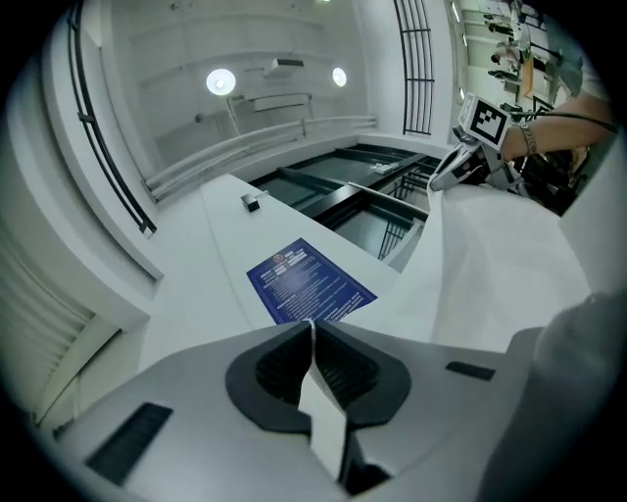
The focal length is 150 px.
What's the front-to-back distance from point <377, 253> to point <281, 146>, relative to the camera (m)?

The offset in depth of point <281, 146> relative to point <377, 253> is 1.75 m.

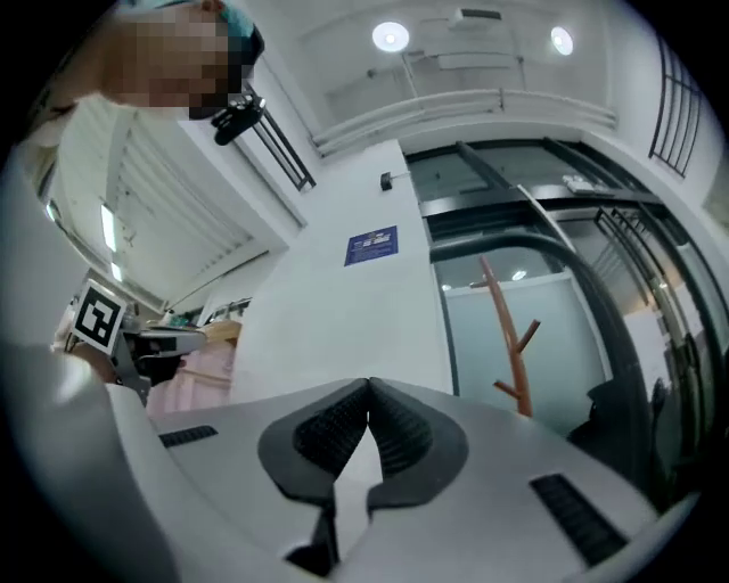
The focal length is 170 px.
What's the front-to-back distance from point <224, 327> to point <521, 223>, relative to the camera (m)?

The offset in depth of point <521, 223> relative to point <224, 327> is 0.76 m.

